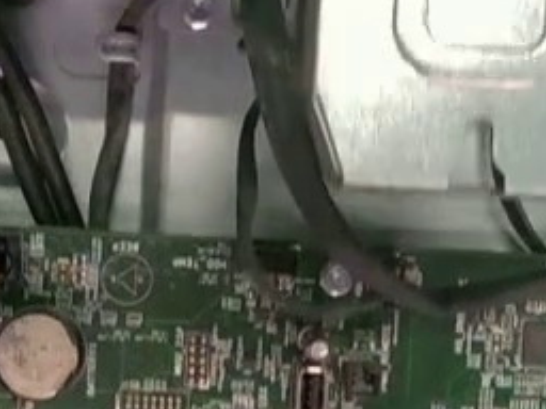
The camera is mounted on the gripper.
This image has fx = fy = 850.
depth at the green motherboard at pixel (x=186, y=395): 205 millimeters
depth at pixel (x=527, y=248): 221 millimeters
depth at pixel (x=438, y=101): 126 millimeters
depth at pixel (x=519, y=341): 211 millimeters
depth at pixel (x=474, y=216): 222 millimeters
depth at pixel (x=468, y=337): 210 millimeters
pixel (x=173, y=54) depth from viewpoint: 221 millimeters
